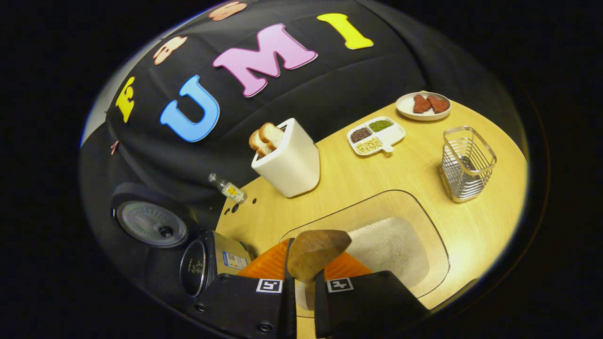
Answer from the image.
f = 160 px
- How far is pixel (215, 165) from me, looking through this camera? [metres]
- 0.682 meters
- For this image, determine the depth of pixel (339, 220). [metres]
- 0.297 meters
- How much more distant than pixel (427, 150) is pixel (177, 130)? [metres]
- 0.261 meters
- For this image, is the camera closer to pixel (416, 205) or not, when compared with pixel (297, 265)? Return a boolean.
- False
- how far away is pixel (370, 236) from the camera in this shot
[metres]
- 0.208 meters
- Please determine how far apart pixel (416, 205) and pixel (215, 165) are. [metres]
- 0.809 meters
